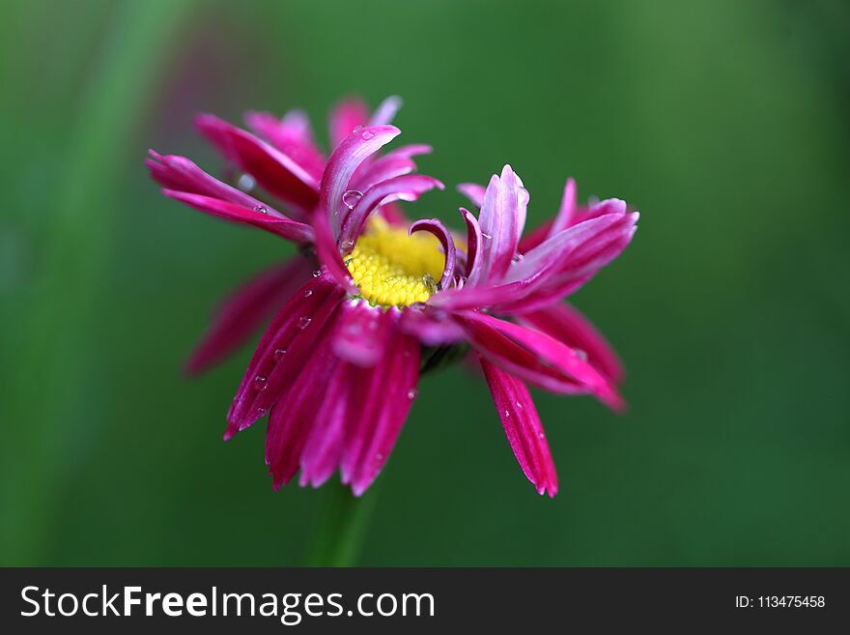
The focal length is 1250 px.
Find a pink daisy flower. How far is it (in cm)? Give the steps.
Location: (395, 295)
Edge pixels: (155, 179), (615, 357)
Size in pixels = √((615 - 155)² + (357 - 179)²) = 493 px
Physical size ≈ 5.6 cm
Depth = focal length × physical size / size in pixels = 1250 × 5.6 / 493 = 14.2 cm
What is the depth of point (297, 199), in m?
0.157
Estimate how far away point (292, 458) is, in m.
0.133
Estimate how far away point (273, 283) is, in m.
0.179
